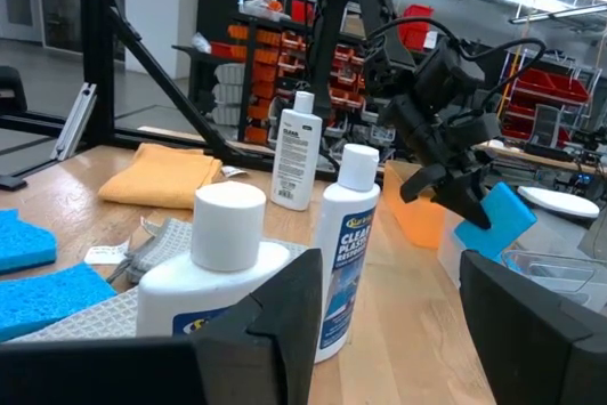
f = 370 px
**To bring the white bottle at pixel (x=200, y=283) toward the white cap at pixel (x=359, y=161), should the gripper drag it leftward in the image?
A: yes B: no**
B

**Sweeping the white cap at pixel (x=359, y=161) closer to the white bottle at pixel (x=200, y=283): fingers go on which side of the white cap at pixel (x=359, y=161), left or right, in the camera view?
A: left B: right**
B

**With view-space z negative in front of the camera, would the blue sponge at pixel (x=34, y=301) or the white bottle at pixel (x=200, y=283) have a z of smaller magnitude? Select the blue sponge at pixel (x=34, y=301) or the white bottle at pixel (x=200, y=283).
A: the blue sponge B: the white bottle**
B

